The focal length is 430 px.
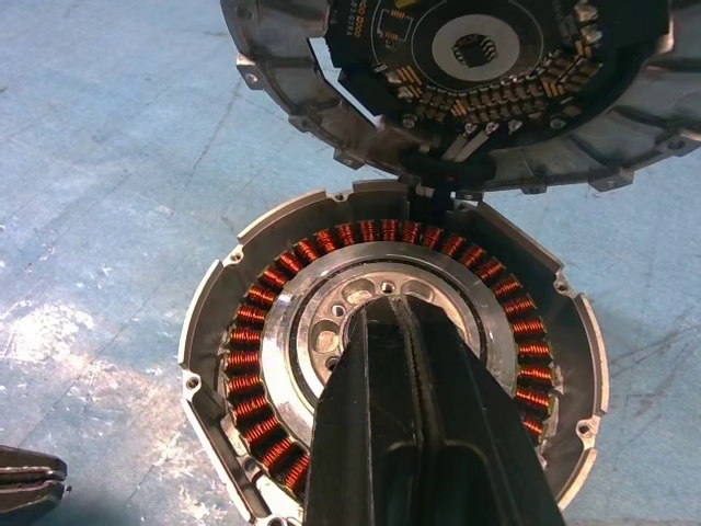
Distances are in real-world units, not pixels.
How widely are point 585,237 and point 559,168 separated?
81 mm

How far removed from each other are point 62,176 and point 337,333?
0.152 m

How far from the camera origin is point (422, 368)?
0.069m

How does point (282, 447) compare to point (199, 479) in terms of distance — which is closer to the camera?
point (282, 447)

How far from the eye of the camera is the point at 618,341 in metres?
0.142

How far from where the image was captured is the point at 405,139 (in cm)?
10.5

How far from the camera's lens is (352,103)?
0.336 feet

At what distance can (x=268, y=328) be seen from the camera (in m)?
0.110

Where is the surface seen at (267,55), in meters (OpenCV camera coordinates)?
(-0.015, -0.042, 0.086)

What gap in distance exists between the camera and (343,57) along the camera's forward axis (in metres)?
0.090

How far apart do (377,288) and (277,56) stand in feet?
0.191

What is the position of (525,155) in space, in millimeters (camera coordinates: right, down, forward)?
(42, -25, 99)

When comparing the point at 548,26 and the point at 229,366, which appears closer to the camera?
the point at 548,26

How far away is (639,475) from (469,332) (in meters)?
0.067

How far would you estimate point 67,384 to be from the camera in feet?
0.439

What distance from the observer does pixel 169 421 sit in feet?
0.419

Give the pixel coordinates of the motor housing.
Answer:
(320, 289)

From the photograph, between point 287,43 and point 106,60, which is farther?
point 106,60
